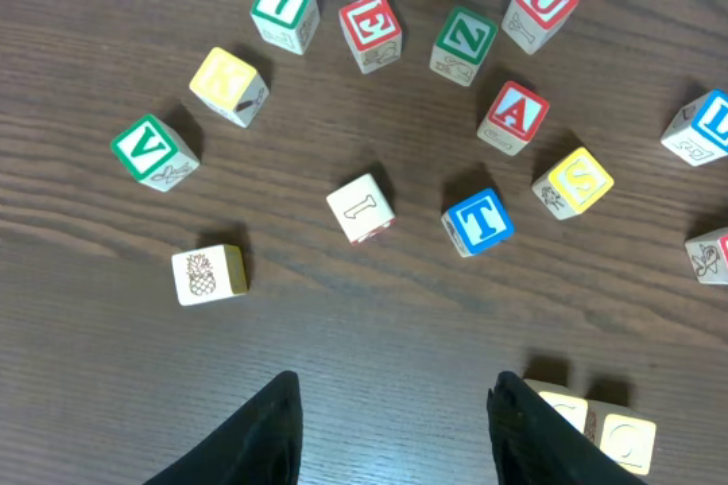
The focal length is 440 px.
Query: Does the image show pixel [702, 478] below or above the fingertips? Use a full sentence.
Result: In the image, pixel [702, 478] is below the fingertips.
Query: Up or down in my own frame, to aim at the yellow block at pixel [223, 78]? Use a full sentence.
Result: Pointing the TCP at the yellow block at pixel [223, 78] means moving it in the image up.
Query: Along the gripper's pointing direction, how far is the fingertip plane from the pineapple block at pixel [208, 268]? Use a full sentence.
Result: Along where the gripper points, the separation between its tips and the pineapple block at pixel [208, 268] is 14.4 cm.
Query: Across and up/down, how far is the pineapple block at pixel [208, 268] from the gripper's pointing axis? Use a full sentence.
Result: It's 10.4 cm to the left and 4.9 cm down in the gripper's frame.
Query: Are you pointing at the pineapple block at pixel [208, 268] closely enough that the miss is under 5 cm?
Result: No
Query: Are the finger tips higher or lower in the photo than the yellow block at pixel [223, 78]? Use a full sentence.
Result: In the photo, the finger tips appear lower than the yellow block at pixel [223, 78].
